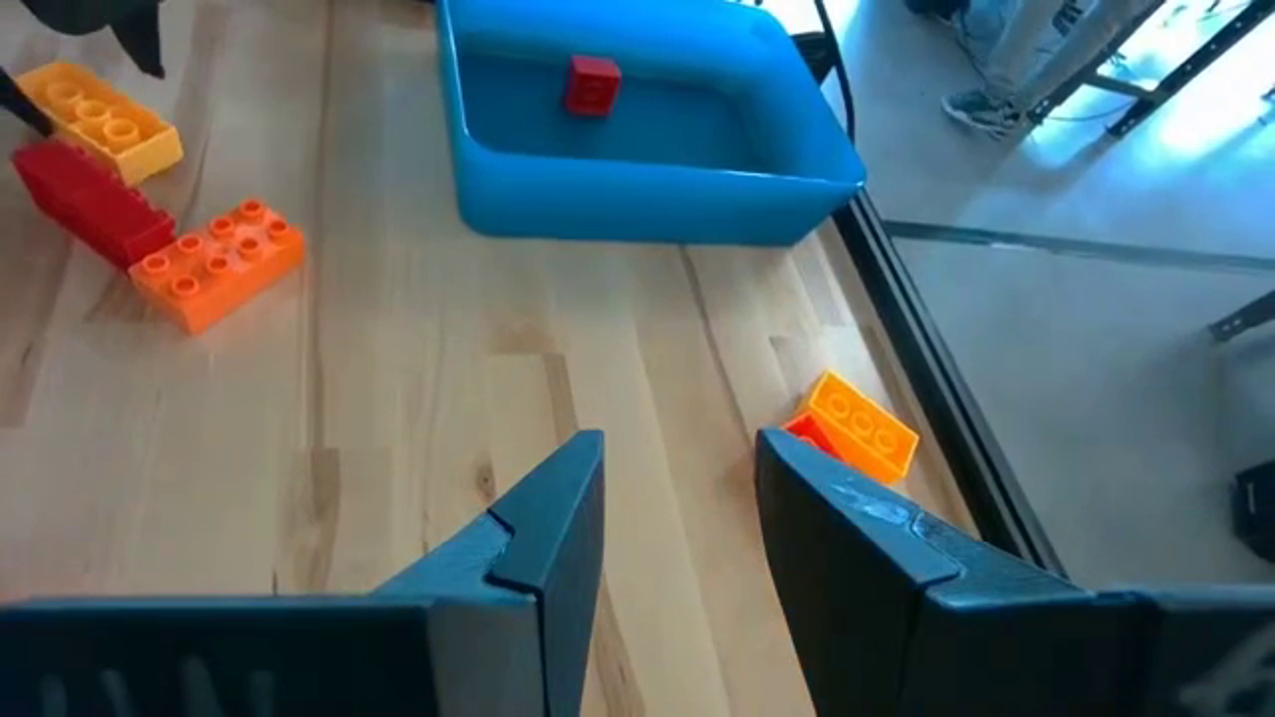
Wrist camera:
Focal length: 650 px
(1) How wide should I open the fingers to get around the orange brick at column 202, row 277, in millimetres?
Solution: 36 millimetres.
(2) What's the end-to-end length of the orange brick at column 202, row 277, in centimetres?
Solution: 6.5 centimetres.
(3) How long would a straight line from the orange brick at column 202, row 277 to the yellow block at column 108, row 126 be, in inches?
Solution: 3.7 inches.
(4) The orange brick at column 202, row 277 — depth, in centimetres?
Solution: 27.9 centimetres.
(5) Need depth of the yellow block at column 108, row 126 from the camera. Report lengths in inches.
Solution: 11.7 inches.
